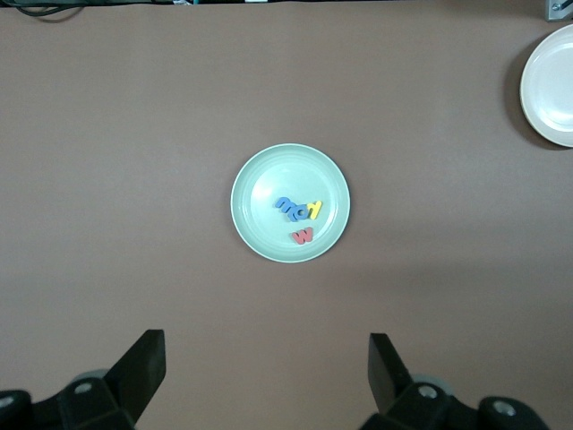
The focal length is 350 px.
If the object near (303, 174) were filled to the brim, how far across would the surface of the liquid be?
~0.188 m
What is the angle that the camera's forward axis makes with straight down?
~3 degrees
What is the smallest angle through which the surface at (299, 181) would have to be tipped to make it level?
~1 degree
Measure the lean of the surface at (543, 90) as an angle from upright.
~84 degrees
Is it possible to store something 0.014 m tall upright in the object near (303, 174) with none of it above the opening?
yes
